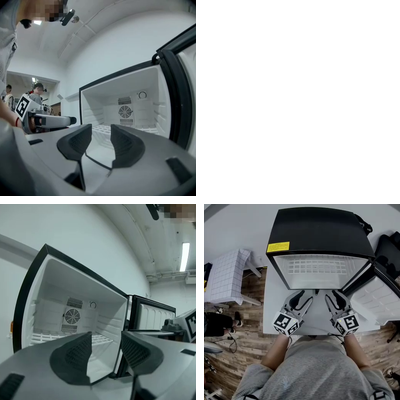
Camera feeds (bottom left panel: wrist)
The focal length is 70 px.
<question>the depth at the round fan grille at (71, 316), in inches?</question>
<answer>about 14.3 inches</answer>
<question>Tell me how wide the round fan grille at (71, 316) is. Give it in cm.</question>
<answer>about 8.4 centimetres</answer>
